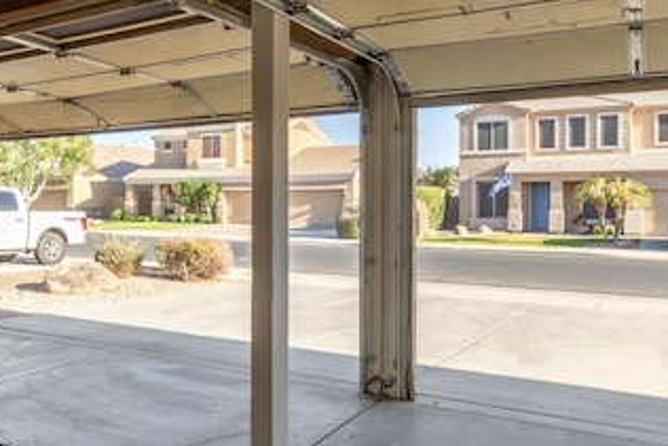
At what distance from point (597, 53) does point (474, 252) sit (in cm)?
1275

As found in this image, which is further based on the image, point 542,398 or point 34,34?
point 542,398

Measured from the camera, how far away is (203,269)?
453 inches

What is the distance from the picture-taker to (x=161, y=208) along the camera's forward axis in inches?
1081

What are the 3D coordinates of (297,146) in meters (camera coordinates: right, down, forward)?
(-1.69, -3.32, 27.39)

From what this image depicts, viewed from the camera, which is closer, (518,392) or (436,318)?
(518,392)

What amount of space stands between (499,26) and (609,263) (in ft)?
38.9

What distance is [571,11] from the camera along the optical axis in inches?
121

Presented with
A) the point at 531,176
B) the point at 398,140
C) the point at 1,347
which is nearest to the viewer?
the point at 398,140

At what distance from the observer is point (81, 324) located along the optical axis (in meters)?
7.42

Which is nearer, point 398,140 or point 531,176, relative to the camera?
point 398,140

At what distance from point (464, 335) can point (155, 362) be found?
346cm

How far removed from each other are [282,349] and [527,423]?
6.97 feet

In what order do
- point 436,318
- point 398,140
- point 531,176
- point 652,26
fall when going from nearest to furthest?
point 652,26
point 398,140
point 436,318
point 531,176

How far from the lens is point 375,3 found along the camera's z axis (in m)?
2.96

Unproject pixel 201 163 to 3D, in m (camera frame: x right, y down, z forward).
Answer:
(-5.88, -2.61, 27.36)

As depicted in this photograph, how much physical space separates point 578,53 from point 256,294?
248cm

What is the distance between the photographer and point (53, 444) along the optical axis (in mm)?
3709

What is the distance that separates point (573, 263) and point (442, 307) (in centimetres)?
605

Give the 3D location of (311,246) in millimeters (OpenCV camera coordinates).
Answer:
(-705, 660, 18304)

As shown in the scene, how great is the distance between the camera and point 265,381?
3111 mm

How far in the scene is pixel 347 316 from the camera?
8.52 metres

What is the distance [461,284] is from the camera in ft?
37.1
